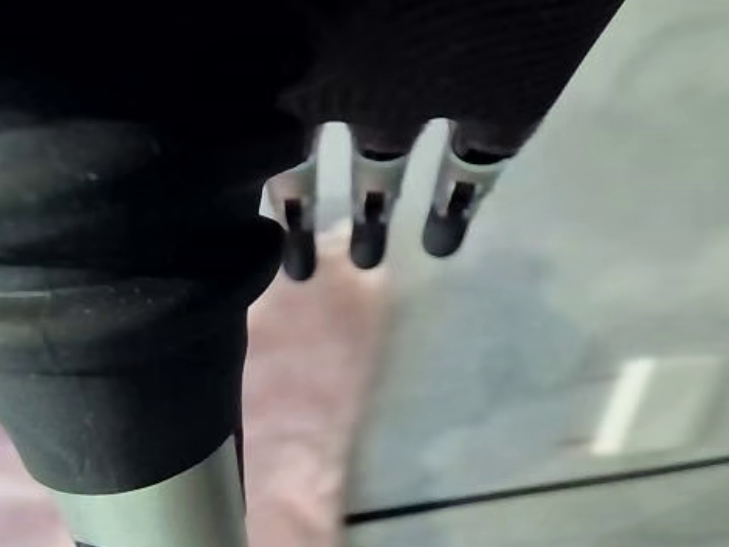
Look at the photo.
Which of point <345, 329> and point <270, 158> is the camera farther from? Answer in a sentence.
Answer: Between point <345, 329> and point <270, 158>, the more distant from the lens is point <345, 329>.
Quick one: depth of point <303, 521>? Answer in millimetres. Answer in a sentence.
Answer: The photo places point <303, 521> at a depth of 344 mm.
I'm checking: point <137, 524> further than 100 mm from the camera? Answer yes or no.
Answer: No
